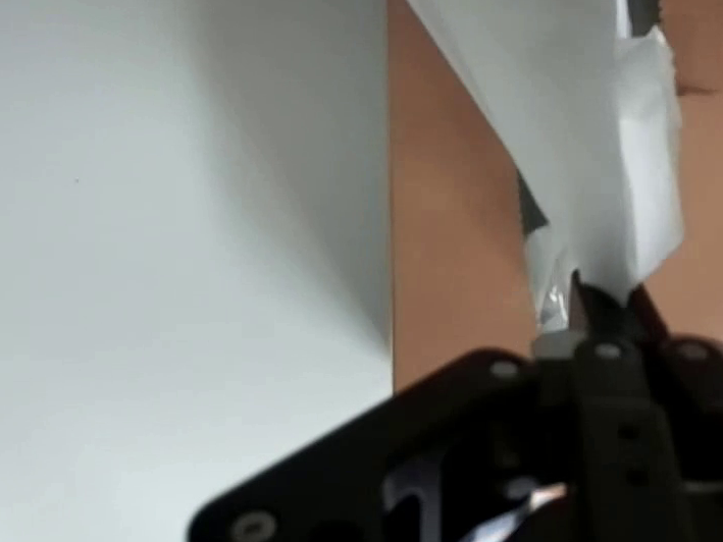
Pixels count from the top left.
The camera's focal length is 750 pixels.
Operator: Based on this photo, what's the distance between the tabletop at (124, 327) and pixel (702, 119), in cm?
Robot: 27.7cm
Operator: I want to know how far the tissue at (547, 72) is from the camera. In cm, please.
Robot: 15.8cm
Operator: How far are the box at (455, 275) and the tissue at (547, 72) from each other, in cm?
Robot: 8.1cm
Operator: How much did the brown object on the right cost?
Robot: The photo doesn't show what it cost, so I can't tell.
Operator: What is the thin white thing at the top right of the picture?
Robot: A tissue.
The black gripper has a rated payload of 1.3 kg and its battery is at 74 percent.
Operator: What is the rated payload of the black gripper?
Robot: The black gripper's rated payload is 1.3 kg.
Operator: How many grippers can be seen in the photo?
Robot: There is one gripper.
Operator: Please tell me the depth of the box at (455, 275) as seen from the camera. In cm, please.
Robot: 22.4cm
